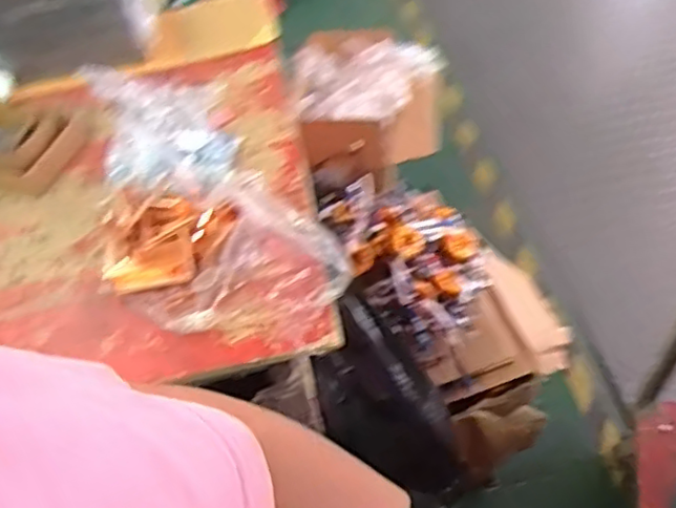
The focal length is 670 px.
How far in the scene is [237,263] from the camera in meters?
0.837

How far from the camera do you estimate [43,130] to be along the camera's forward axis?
3.221 ft

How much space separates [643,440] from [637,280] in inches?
25.05

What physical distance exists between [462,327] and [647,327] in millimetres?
821

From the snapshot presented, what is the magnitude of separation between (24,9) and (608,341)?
154.5cm

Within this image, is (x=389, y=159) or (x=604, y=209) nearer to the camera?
(x=389, y=159)

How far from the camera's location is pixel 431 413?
1095mm

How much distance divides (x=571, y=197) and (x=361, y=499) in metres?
1.838

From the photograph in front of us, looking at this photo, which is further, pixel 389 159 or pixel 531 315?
pixel 389 159

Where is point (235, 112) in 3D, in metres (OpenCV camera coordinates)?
(-0.162, -0.224, 1.065)

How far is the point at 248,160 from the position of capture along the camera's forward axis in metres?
0.992

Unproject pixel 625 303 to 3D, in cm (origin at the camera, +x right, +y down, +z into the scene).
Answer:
(78.4, 13.6, 183.5)

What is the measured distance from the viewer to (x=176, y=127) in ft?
3.297

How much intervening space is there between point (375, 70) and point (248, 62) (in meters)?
0.874

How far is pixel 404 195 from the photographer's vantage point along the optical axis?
1389 millimetres

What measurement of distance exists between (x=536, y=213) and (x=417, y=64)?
0.581 metres

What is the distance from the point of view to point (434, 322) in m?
1.179

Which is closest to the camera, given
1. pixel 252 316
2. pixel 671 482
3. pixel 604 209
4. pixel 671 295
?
pixel 252 316

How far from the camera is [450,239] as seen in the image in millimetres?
1244

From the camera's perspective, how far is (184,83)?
108.4 cm

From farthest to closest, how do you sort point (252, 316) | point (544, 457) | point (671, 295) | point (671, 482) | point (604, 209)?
1. point (604, 209)
2. point (671, 295)
3. point (544, 457)
4. point (671, 482)
5. point (252, 316)

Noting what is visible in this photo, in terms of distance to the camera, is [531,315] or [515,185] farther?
[515,185]

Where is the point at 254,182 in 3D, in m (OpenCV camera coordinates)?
(-0.109, -0.094, 0.881)
